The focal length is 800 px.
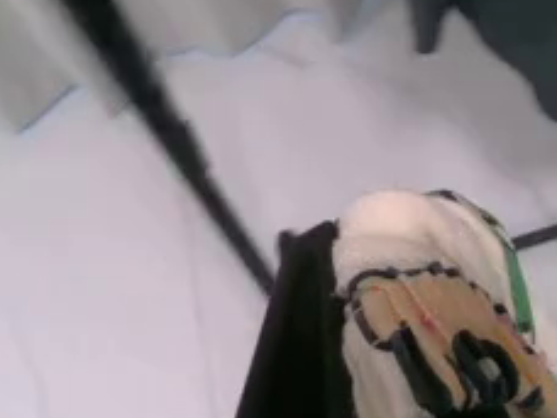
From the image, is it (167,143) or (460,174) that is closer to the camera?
(167,143)

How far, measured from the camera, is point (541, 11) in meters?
0.701

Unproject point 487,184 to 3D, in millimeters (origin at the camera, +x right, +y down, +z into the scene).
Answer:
(303, -34, 1158)

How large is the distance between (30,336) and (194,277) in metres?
0.276

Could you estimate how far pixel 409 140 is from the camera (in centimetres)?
123.6

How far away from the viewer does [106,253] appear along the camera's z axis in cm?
127.4

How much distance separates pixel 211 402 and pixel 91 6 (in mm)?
687

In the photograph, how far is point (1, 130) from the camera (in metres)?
1.482

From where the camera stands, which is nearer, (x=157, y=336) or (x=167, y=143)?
(x=167, y=143)

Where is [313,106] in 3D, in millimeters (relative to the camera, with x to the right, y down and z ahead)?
(59, -166, 1323)

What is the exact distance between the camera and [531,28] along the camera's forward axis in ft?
2.398

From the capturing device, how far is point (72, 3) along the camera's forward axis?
0.527 m

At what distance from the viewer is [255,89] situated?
4.517 ft

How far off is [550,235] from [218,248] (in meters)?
0.485

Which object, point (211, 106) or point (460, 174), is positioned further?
point (211, 106)

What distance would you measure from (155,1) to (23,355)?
61.5 cm

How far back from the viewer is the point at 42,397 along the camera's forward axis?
3.814ft

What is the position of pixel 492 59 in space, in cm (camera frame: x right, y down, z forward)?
(33.9, -23.4, 127.7)

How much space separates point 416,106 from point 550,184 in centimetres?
25.1

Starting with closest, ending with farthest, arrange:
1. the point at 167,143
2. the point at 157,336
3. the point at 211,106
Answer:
1. the point at 167,143
2. the point at 157,336
3. the point at 211,106

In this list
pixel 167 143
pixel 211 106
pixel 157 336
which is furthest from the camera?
pixel 211 106

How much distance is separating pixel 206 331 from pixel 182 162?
52.6 cm

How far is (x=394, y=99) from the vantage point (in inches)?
50.65
